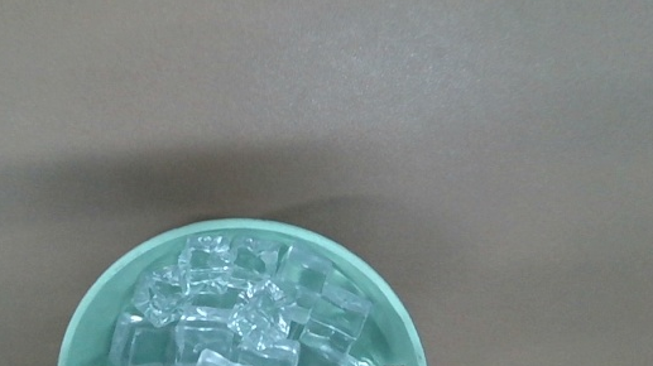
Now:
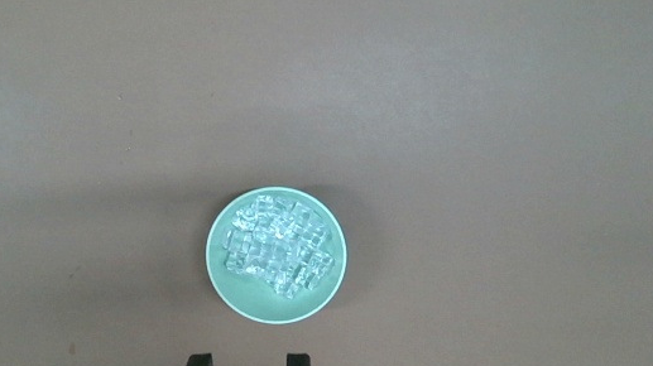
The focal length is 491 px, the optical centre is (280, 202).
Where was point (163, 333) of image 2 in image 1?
out of view
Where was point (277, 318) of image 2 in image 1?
out of view
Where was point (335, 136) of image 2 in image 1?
[368, 82]
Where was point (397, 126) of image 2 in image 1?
[514, 48]
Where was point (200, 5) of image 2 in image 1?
out of view
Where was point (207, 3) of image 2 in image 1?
out of view
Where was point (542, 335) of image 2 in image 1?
out of view
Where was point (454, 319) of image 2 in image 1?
out of view
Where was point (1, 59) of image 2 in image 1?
out of view
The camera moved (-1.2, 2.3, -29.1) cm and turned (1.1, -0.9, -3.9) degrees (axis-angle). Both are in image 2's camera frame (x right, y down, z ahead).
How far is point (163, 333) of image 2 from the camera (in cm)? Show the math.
In image 1: out of view, so can't triangulate
Depth by eye ≈ 53.8 cm
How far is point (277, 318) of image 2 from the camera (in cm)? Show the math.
In image 1: out of view, so can't triangulate
Depth by eye ≈ 48.3 cm
